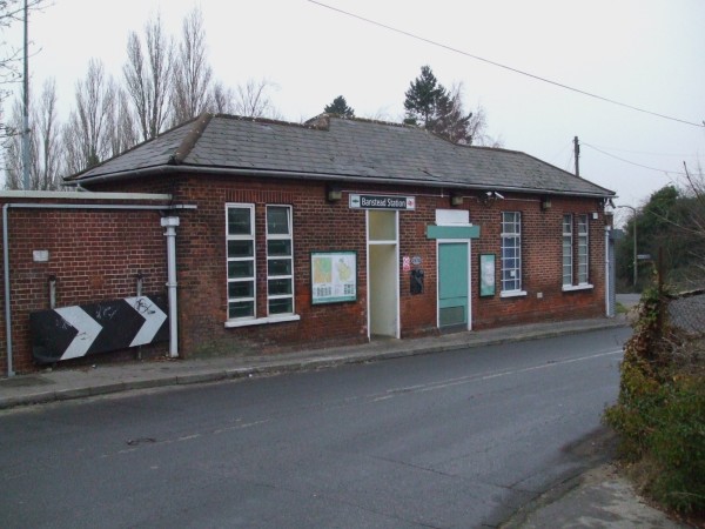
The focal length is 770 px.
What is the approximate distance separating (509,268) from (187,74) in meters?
23.1

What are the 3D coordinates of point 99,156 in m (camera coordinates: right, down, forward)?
(-12.94, -5.50, 39.16)

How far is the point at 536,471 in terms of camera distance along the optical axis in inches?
285

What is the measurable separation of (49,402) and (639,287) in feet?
151

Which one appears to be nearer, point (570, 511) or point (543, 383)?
point (570, 511)

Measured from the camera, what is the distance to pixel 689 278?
25.1 feet

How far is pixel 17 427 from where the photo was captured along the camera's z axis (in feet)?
29.6

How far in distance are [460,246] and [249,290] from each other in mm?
6930

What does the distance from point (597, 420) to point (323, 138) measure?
10.8 meters

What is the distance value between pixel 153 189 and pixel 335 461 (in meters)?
8.95

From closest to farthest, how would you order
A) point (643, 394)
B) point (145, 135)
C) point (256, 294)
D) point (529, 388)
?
point (643, 394)
point (529, 388)
point (256, 294)
point (145, 135)

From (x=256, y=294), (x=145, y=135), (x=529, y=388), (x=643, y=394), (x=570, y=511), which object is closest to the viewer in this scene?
(x=570, y=511)

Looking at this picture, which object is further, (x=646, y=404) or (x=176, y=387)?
(x=176, y=387)

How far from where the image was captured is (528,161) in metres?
24.7

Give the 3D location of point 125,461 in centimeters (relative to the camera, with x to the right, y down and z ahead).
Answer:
(-219, 189, 737)

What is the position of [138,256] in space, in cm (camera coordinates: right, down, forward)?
(-387, -14, 1384)

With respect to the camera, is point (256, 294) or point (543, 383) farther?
point (256, 294)

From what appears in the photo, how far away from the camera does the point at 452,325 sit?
20.1 meters

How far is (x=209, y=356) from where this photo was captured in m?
14.6

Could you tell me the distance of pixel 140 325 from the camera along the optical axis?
13.7m

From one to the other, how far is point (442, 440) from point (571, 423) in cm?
194

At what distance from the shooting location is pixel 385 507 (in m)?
6.06

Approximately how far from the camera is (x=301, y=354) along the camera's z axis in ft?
51.3
